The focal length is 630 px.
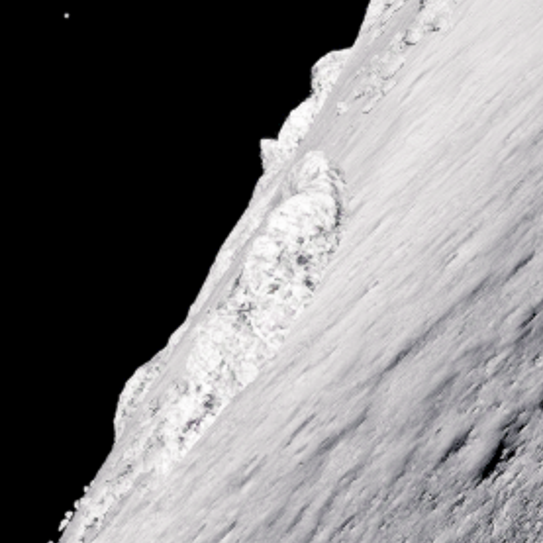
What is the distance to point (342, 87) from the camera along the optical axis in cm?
4214

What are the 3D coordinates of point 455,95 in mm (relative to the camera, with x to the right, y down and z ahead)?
(6955, -6399, 23904)

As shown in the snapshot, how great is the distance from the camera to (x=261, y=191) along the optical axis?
43843 mm

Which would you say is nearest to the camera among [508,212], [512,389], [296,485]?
[512,389]

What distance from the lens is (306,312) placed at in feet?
69.0

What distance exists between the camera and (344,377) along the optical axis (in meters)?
14.3

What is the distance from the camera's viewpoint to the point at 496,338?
8.92 m

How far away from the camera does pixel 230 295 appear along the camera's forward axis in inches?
914

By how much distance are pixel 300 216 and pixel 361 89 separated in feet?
48.1

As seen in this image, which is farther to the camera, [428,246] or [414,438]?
[428,246]

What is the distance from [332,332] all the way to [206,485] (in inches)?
221

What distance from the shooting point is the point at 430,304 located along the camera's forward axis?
12970 millimetres

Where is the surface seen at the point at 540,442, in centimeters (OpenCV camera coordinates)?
(279, 175, 599)

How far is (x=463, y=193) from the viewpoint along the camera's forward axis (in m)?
16.7

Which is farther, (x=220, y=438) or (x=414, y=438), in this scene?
(x=220, y=438)

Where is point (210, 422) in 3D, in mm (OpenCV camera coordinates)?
(-1990, 5197, 21371)

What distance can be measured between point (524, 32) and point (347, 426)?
17268 mm

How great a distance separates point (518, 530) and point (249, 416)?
13859 mm

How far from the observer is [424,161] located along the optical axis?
2176 cm

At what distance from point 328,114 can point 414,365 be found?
30593mm

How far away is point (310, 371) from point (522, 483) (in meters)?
11.2

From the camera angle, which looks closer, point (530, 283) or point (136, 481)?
point (530, 283)

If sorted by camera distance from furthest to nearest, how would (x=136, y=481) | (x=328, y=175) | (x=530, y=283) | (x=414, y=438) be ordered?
(x=328, y=175) → (x=136, y=481) → (x=530, y=283) → (x=414, y=438)
